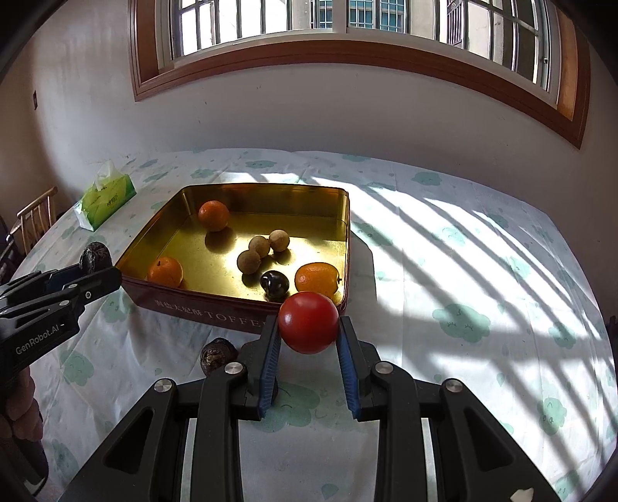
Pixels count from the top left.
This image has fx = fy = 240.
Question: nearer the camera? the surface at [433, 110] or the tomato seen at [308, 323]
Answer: It looks like the tomato seen at [308, 323] is nearer.

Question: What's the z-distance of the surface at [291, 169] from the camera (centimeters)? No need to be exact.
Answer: Maybe 43 cm.

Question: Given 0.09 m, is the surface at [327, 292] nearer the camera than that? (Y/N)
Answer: N

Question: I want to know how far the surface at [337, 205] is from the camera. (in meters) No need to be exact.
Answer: Depth: 0.30 m.

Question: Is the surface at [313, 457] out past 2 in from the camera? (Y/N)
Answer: Y

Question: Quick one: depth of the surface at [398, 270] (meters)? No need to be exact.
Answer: The surface at [398, 270] sits about 0.25 m away.

